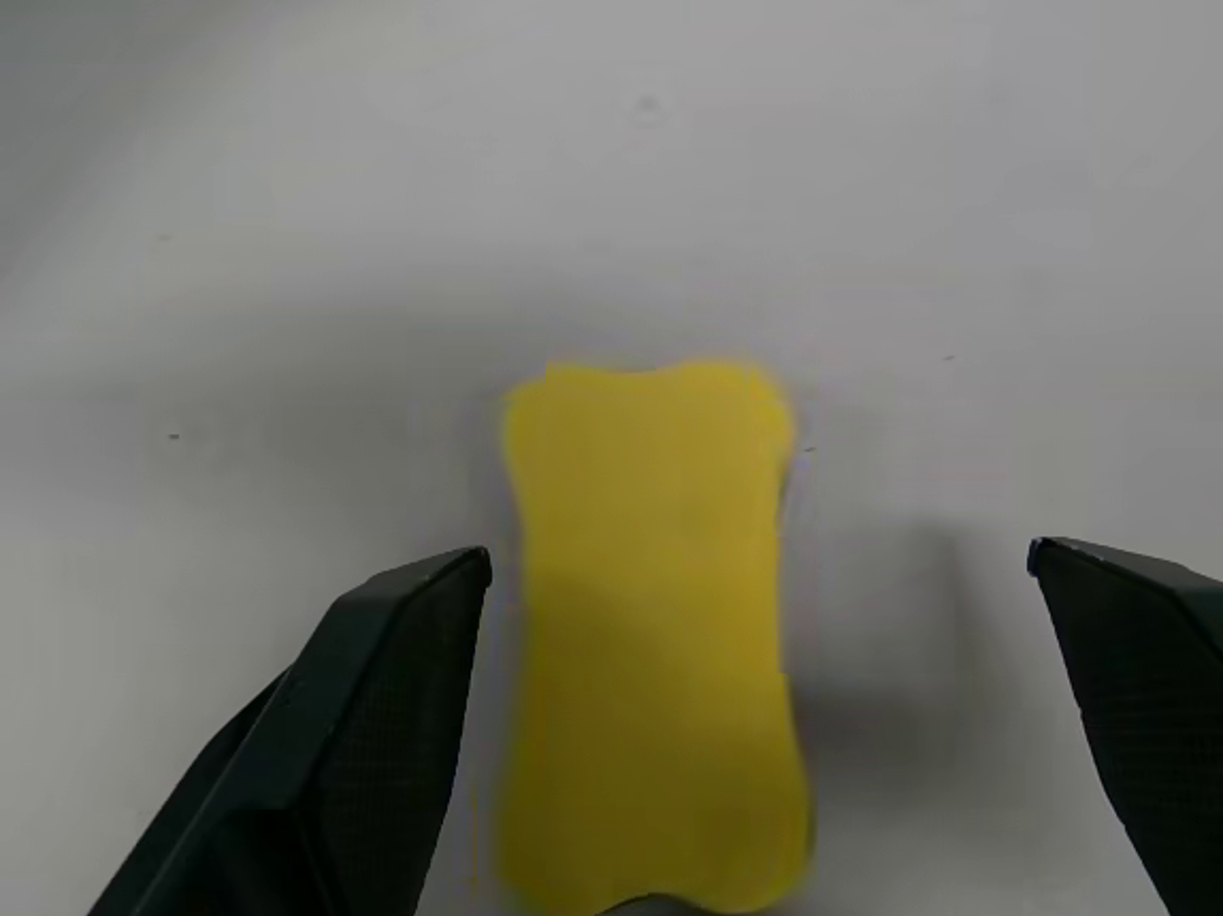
At its longest, the eraser measures roughly 63 millimetres.
The eraser is approximately 30 millimetres in width.
